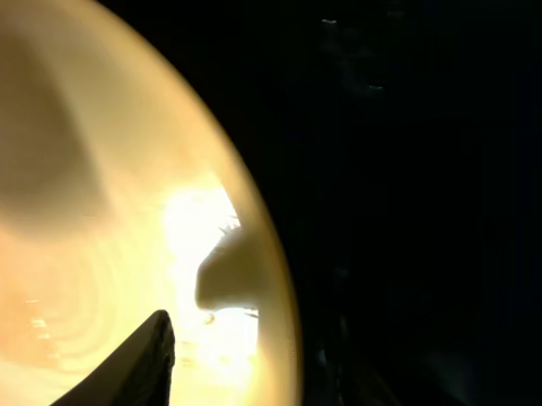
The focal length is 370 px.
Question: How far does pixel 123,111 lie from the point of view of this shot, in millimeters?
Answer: approx. 95 millimeters

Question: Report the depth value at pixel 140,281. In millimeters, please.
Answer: approx. 107 millimeters

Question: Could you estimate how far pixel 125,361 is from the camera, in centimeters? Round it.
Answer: approx. 7 centimeters

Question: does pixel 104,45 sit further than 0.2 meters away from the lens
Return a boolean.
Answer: false

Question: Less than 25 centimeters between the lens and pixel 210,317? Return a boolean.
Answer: true

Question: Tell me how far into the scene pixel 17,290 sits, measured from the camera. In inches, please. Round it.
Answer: approx. 5 inches

